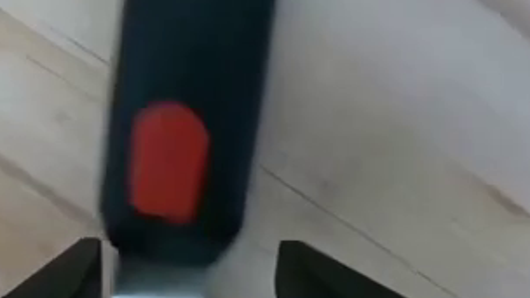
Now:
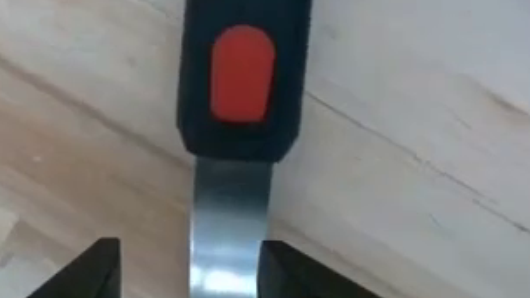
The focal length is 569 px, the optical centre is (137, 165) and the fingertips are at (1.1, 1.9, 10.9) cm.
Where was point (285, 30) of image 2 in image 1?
[223, 111]
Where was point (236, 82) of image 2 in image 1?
[160, 170]
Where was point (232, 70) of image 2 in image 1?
[156, 156]
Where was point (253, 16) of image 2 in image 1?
[179, 93]
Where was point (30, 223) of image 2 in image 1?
out of view
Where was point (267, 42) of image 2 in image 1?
[199, 125]
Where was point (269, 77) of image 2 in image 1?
[200, 167]
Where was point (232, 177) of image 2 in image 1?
[158, 273]
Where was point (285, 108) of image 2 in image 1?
[222, 201]
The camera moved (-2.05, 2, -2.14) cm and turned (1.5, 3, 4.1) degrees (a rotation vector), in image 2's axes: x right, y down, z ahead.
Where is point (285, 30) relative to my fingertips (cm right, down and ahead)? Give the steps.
Same point in image 1: (223, 111)
Lens distortion: small
Without the rotation = (223, 111) rotated by (-1.5, -3, -4.1) degrees = (189, 121)
Shift in x = 189 - 285 = -96 px
Pixels from centre = 189 - 137 = 52 px
Depth = (focal length · move right - pixels from centre · move ahead) / shift = (569 · (-2.05) - 52 · (-2.14)) / (-96) = (-1166.45 - (-111.28)) / (-96) = -1055.17 / (-96) = 11.0 cm
Right of the camera = (x - centre x) · depth / focal length = (285 - 137) · 11.0 / 569 = 2.9 cm
Down from the camera = (y - centre y) · depth / focal length = (30 - 165) · 11.0 / 569 = -2.6 cm
Offset = (right, down, depth) - fingertips = (2.9, -2.6, 11.0) - (1.1, 1.9, 10.9) = (1.8, -4.5, 0.1) cm
Is that point where the fingertips would close? no
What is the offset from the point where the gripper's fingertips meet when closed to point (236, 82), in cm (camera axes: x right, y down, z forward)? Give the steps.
Same point in image 1: (160, 170)
Lens distortion: small
Without the rotation = (160, 170) rotated by (-1.5, -3, -4.1) degrees = (131, 184)
Shift in x = 131 - 236 = -105 px
Pixels from centre = 131 - 137 = -6 px
Depth = (focal length · move right - pixels from centre · move ahead) / shift = (569 · (-2.05) - (-6) · (-2.14)) / (-105) = (-1166.45 - 12.84) / (-105) = -1179.29 / (-105) = 11.2 cm
Right of the camera = (x - centre x) · depth / focal length = (236 - 137) · 11.2 / 569 = 1.9 cm
Down from the camera = (y - centre y) · depth / focal length = (82 - 165) · 11.2 / 569 = -1.6 cm
Offset = (right, down, depth) - fingertips = (1.9, -1.6, 11.2) - (1.1, 1.9, 10.9) = (0.8, -3.5, 0.3) cm
Is that point where the fingertips would close? no
